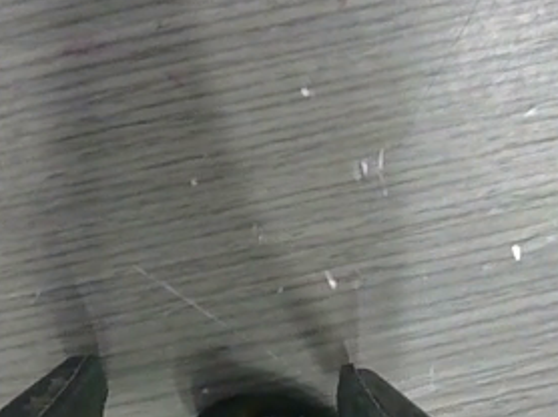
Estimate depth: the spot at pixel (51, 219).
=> 13.2 cm, roughly.
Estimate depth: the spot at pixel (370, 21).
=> 12.7 cm, roughly.
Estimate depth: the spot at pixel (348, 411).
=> 12.9 cm, roughly.
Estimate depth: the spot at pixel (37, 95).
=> 12.4 cm, roughly.
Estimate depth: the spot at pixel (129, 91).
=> 12.6 cm, roughly.
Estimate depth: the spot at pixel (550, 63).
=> 13.4 cm, roughly.
